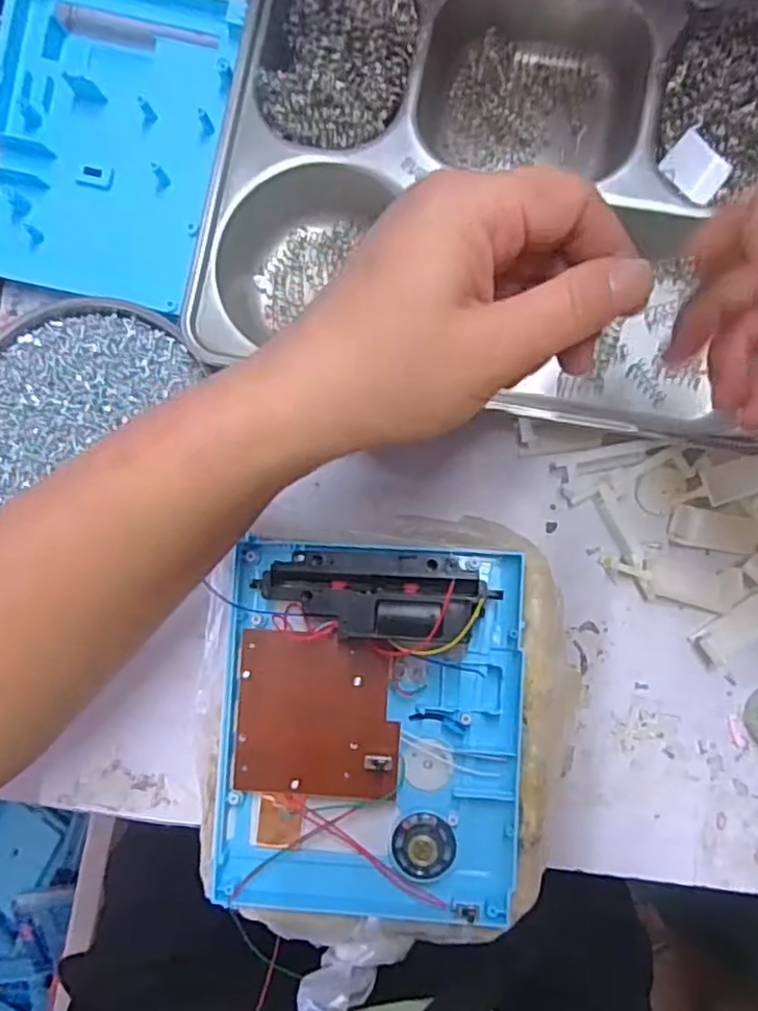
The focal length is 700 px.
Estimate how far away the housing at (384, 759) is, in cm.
30.7
